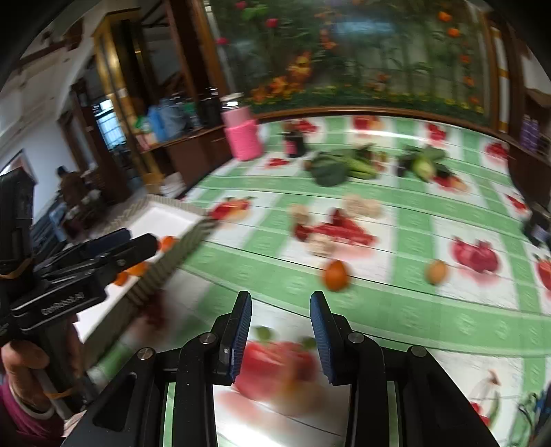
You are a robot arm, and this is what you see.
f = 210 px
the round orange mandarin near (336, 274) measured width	29mm
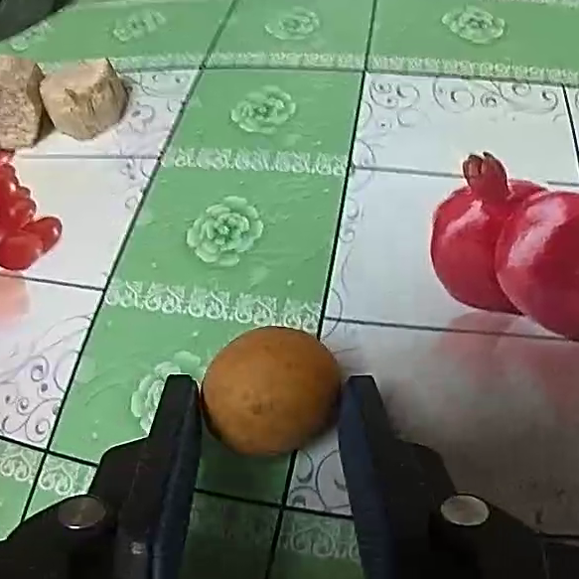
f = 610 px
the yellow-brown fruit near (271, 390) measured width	27mm
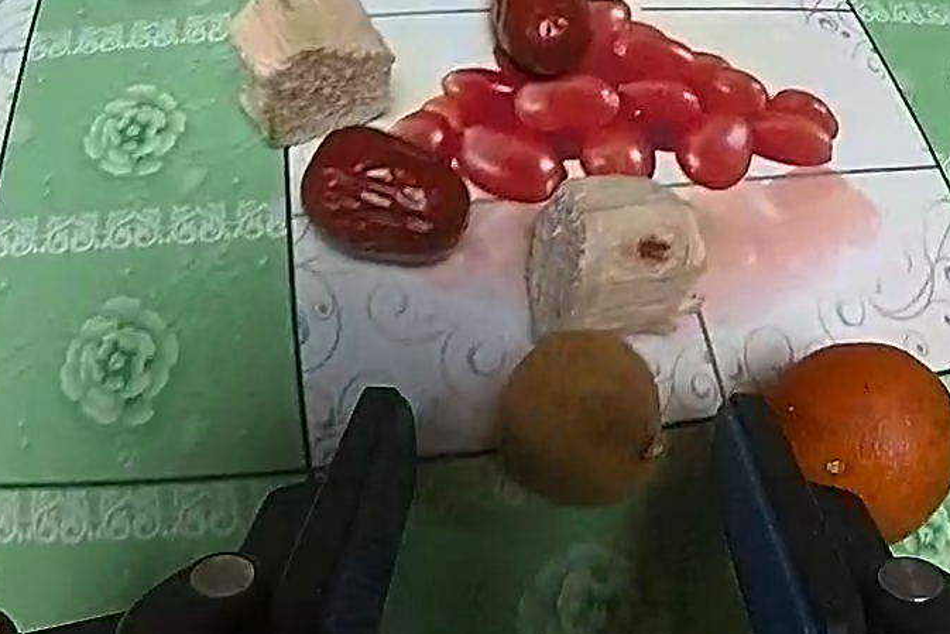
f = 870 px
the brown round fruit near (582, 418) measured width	23mm
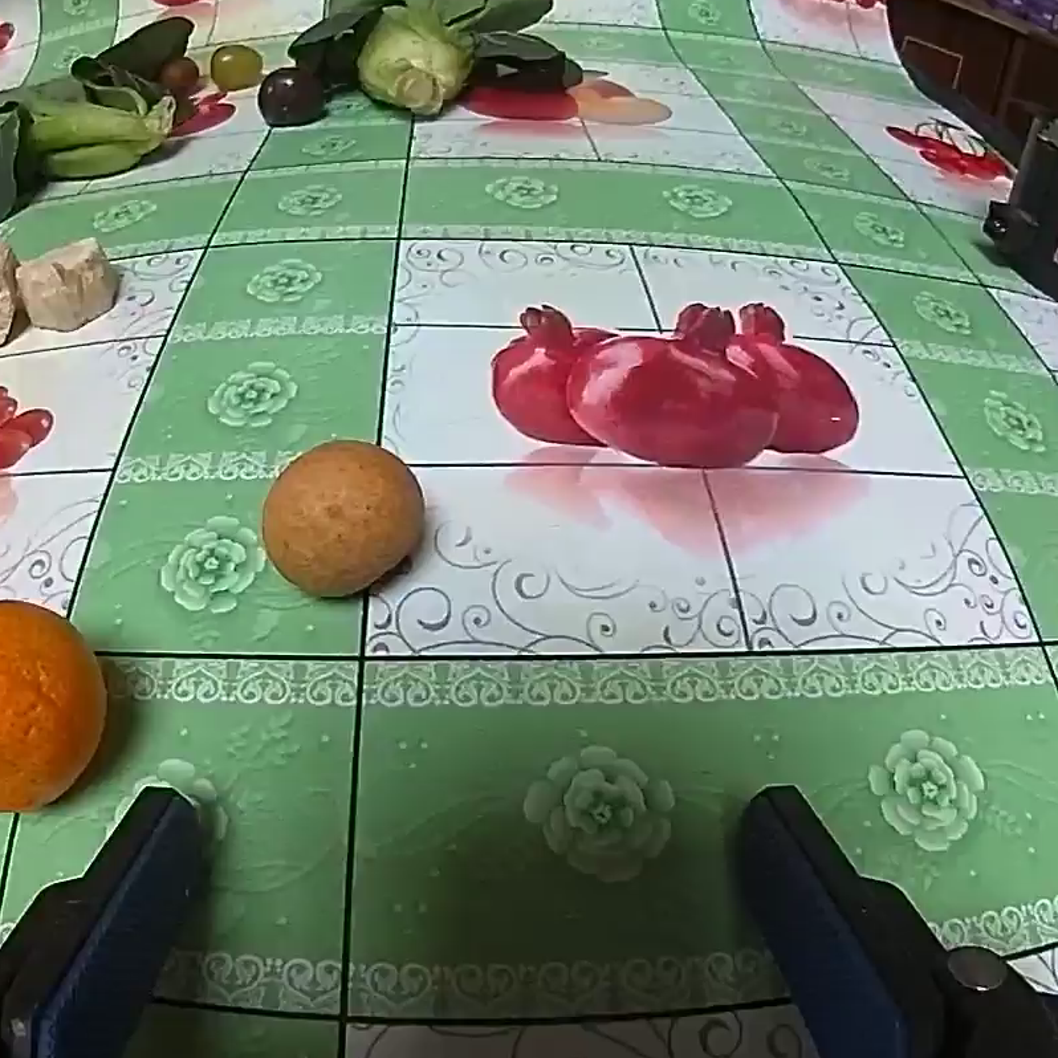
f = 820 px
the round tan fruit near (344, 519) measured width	28mm
